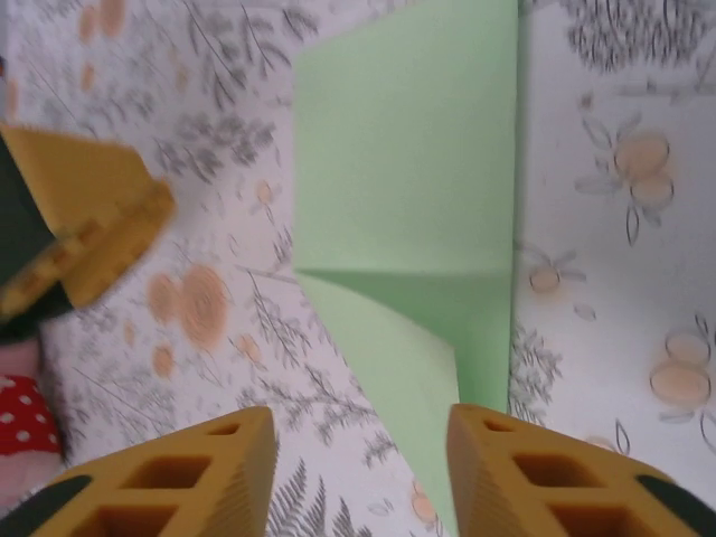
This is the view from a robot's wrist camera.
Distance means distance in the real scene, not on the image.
(1) Measure the spot at [143, 281] to the spot at [91, 207], straight line. No need to be exact. Use a full sentence.
Solution: The Euclidean distance from the spot at [143, 281] to the spot at [91, 207] measures 156 millimeters.
(2) Measure the spot at [623, 410] to the spot at [314, 30], straight line. No need to be exact. Use a full sentence.
Solution: The Euclidean distance from the spot at [623, 410] to the spot at [314, 30] measures 182 millimeters.
(3) Measure the spot at [549, 212] to the spot at [159, 191], straight line. No need to be exact. Use a full sentence.
Solution: The Euclidean distance from the spot at [549, 212] to the spot at [159, 191] measures 157 millimeters.
(4) Which of the spot at [159, 191] and the spot at [91, 207] is at the front, depth-wise? Use a full sentence.
Solution: For the spot at [159, 191] versus the spot at [91, 207], closer to the camera is the spot at [91, 207].
